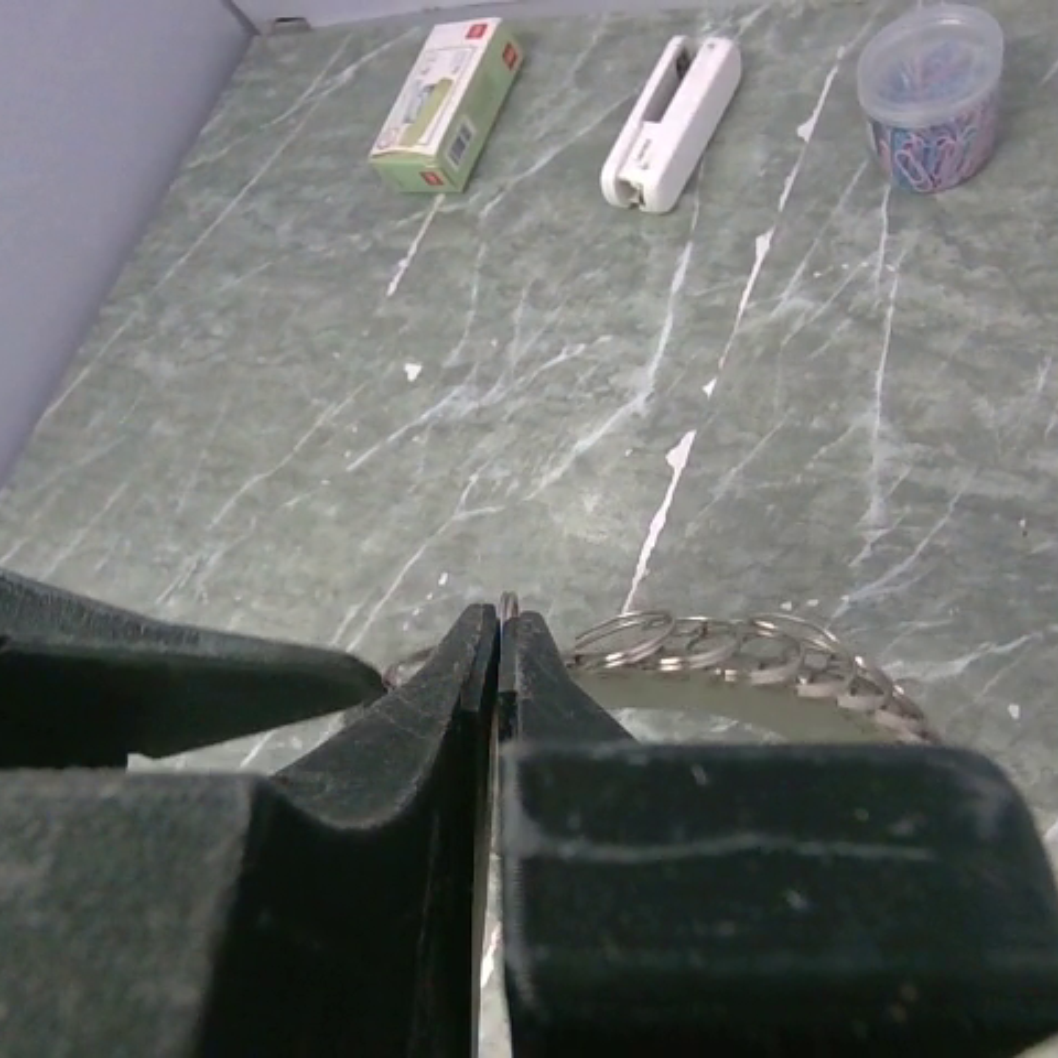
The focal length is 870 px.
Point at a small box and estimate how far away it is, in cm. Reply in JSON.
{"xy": [446, 109], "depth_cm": 52.7}
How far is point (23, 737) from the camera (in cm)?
18.5
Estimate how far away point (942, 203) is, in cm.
40.8
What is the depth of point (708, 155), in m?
0.48
